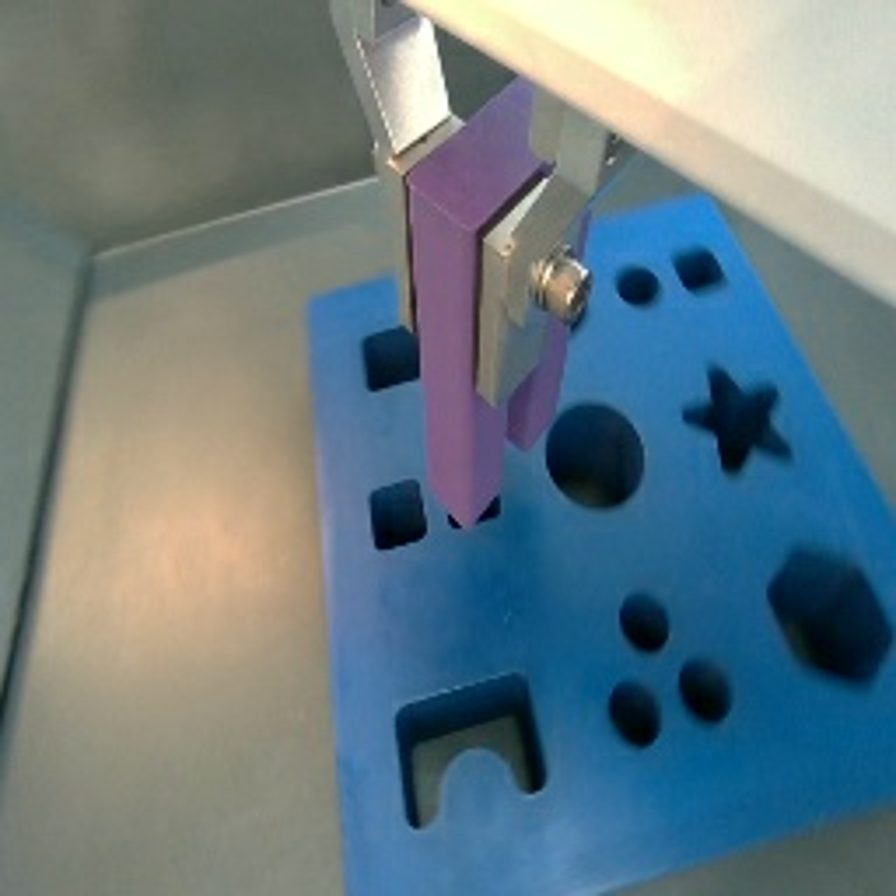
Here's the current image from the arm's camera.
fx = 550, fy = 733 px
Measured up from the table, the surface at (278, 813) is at 0.0 cm.
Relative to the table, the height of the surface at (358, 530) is 4.8 cm.
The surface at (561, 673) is 4.8 cm above the table.
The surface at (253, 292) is 0.0 cm above the table.
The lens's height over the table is 25.3 cm.
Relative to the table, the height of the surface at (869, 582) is 4.9 cm.
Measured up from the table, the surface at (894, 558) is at 4.8 cm.
